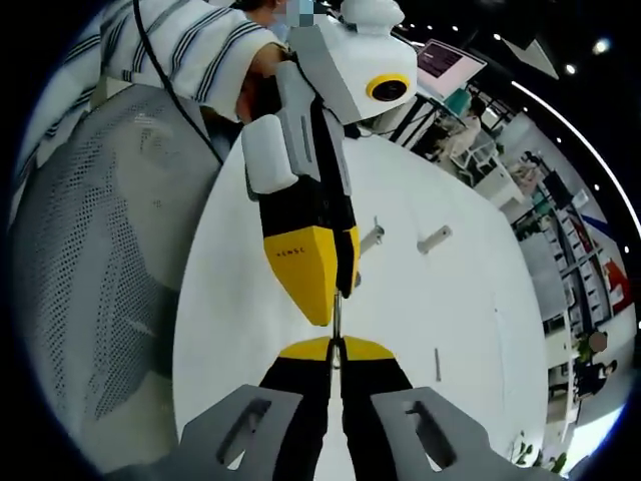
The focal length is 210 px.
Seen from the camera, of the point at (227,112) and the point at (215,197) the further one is the point at (215,197).
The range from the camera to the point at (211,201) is 23 centimetres.
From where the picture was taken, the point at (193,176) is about 21 centimetres away.
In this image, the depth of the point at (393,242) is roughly 33 centimetres.
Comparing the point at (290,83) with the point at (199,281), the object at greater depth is the point at (199,281).
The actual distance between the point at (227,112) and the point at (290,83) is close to 8 centimetres.
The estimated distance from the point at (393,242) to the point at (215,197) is 27 centimetres.
